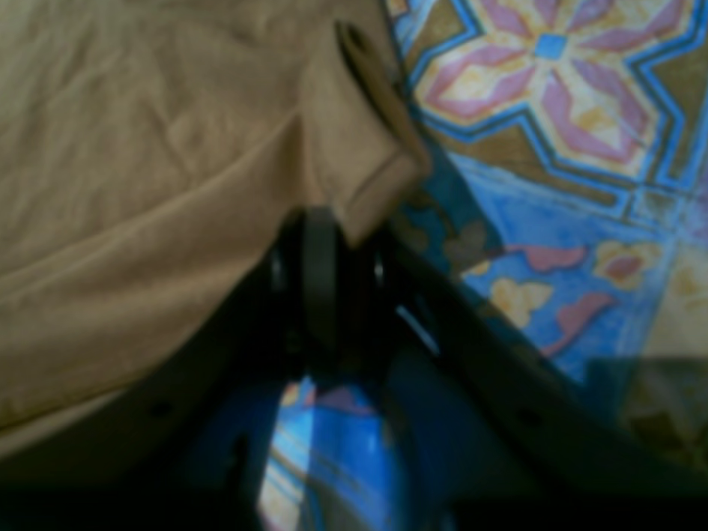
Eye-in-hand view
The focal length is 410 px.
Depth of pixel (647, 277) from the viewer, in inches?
4.1 in
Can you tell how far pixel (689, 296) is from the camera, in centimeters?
10.2 cm
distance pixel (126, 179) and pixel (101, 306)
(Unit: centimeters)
4.7 cm
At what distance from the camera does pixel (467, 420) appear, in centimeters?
6.2 cm
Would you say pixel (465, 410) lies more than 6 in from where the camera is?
nope
